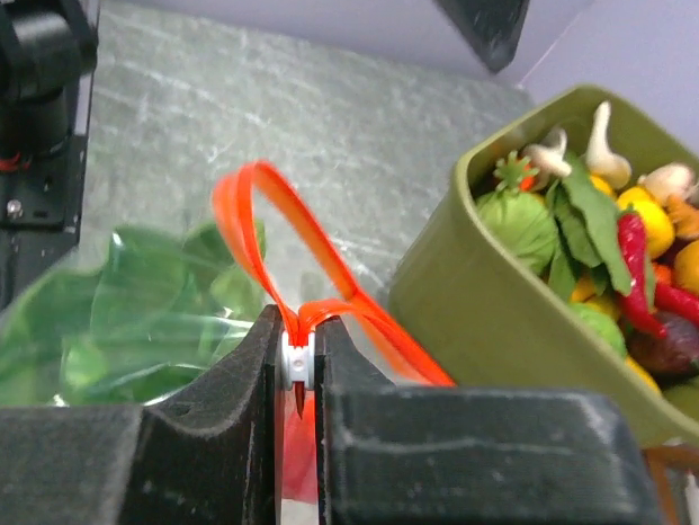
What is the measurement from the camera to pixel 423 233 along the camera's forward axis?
427mm

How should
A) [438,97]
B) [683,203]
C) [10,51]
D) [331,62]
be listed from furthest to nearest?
[438,97], [331,62], [683,203], [10,51]

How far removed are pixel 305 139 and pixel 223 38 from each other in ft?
0.633

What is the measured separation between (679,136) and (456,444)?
0.782 metres

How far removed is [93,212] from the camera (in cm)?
41.9

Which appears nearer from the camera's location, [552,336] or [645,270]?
[552,336]

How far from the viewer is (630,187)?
1.970 feet

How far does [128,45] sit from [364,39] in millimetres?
352

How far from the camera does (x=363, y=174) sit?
0.588 meters

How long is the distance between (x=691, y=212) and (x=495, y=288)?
0.320 metres

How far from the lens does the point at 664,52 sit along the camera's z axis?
689 millimetres

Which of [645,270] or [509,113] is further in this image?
[509,113]

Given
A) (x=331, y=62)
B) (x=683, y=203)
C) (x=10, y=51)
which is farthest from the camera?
(x=331, y=62)

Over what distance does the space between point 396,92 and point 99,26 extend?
1.316 feet

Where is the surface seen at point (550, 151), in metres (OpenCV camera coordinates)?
(0.226, -0.125, 0.560)

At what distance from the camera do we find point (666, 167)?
1.843 feet

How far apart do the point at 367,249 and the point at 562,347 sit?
23.2 cm

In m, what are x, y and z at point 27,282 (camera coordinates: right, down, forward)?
(-0.249, 0.015, 0.362)

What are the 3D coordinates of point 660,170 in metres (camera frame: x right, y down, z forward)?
(0.349, -0.103, 0.564)

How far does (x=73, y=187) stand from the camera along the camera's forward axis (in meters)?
0.421

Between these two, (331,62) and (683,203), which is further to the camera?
(331,62)

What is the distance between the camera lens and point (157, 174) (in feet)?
1.539

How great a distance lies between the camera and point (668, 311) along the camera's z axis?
48.7 centimetres
